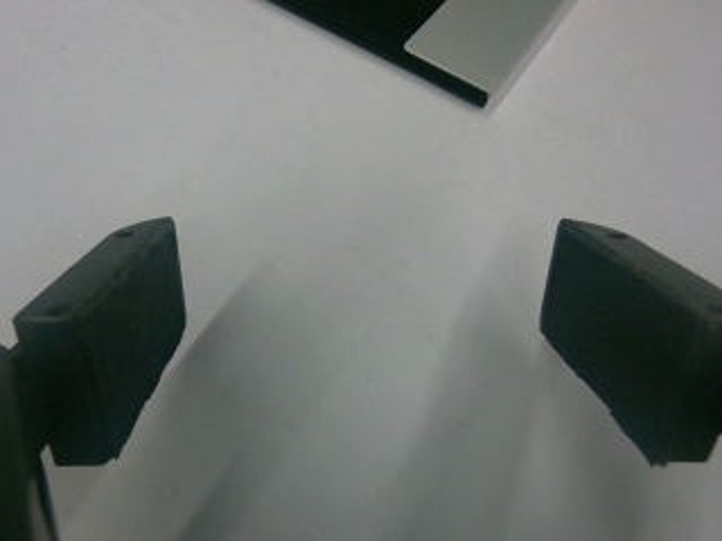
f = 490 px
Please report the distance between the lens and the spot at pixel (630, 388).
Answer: 78 millimeters
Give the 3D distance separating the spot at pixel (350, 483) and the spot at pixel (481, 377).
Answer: 35 millimeters
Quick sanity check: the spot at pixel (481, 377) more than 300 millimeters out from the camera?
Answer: Nope
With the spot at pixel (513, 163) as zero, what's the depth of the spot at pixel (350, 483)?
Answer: -39 millimeters
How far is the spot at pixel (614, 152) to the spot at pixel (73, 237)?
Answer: 142 millimeters
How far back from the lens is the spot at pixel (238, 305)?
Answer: 109 millimeters
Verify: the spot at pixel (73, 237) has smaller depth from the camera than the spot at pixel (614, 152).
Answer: Yep
